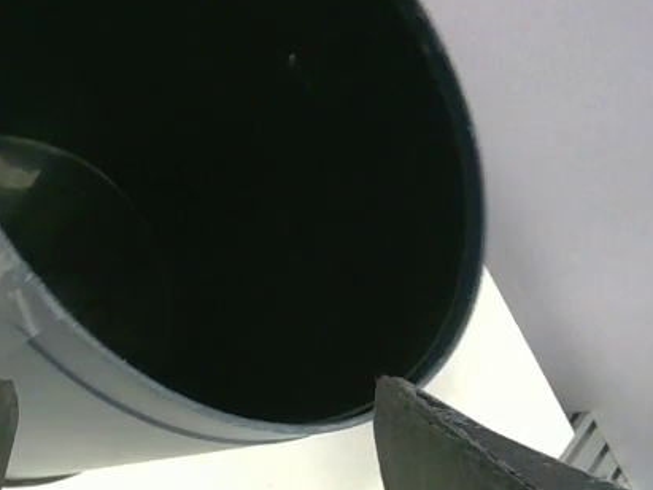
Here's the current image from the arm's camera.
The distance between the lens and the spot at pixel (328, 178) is 35.7 cm.
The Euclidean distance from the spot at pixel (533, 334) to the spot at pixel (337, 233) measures 52.6 cm.
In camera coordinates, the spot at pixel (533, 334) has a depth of 81.6 cm.
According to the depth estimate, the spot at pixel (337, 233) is 35.1 cm from the camera.
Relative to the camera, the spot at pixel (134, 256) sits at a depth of 42.8 cm.
